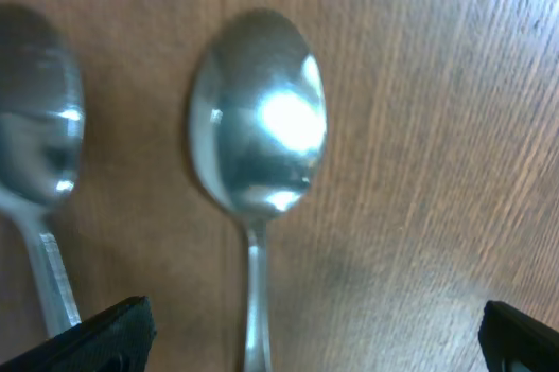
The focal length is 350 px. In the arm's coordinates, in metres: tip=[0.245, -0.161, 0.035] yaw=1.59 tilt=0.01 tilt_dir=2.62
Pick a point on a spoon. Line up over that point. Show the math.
Spoon: at (257, 128)
Where the gripper would land: (313, 231)
Offset right in the picture ≈ -0.019 m
Offset up in the picture ≈ 0.042 m
Picture right, in the arm's axes = (cos(yaw), sin(yaw)) = (cos(1.59), sin(1.59)) = (-0.019, 1.000)
Picture up, in the arm's axes = (-sin(yaw), cos(yaw)) = (-1.000, -0.019)
Move = offset right × picture right + offset up × picture up = -0.019 × (-0.019, 1.000) + 0.042 × (-1.000, -0.019) = (-0.042, -0.020) m
Goal = tip + move = (0.245, -0.161) + (-0.042, -0.020) = (0.203, -0.181) m
Distance to move = √((-0.042)² + (-0.020)²) = 0.047 m
Already lined up (within 0.02 m)? 0.047 ≥ 0.02, so no
